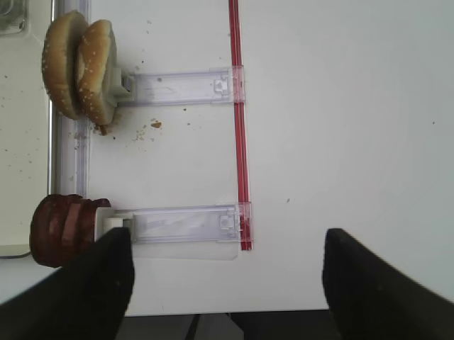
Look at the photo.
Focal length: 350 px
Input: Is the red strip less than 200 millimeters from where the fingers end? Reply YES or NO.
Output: NO
